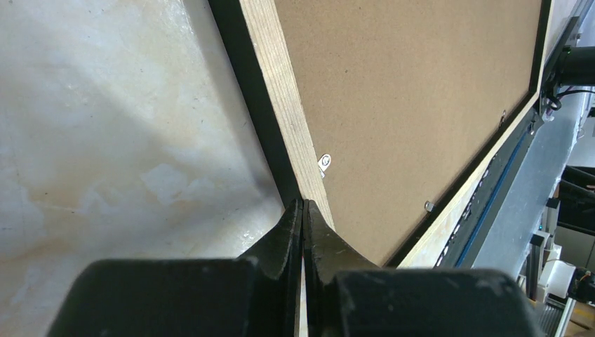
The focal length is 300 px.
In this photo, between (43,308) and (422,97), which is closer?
(43,308)

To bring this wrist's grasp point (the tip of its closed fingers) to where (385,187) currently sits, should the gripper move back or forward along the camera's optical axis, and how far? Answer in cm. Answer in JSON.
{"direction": "forward", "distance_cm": 7.2}

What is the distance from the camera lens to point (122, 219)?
114 millimetres

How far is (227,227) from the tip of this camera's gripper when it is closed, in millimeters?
38

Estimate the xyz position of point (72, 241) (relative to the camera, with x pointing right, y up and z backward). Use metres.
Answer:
(-0.080, -0.026, -0.105)

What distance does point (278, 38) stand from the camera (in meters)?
0.117

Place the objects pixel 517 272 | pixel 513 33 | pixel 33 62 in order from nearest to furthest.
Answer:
pixel 33 62
pixel 513 33
pixel 517 272

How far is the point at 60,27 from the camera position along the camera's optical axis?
0.089 m

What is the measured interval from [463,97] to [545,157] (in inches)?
20.83

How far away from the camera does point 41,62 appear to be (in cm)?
8.9

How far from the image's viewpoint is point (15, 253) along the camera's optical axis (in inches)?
3.74

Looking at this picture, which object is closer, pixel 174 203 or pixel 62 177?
pixel 62 177

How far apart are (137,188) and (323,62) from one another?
0.335 ft

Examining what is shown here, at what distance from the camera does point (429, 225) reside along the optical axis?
282 mm

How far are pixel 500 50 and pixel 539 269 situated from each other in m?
0.868

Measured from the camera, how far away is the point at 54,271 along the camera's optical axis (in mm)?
103

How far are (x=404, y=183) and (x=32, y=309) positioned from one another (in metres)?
0.223

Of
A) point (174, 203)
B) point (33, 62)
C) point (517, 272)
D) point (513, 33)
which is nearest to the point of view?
point (33, 62)

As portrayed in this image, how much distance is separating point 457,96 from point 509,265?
1.988ft

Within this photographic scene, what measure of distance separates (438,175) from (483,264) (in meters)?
0.331

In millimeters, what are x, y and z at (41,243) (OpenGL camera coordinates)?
(-86, -25, -99)

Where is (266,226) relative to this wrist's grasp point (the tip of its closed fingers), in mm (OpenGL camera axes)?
(-19, -12, -15)

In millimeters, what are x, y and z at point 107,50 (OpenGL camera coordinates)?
(-64, 39, -98)

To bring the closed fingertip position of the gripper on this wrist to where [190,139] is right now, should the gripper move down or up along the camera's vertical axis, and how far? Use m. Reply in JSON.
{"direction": "up", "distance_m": 0.031}

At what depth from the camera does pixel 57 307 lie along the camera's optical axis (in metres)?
0.106

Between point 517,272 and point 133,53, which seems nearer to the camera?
point 133,53

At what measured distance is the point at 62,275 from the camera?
105 mm
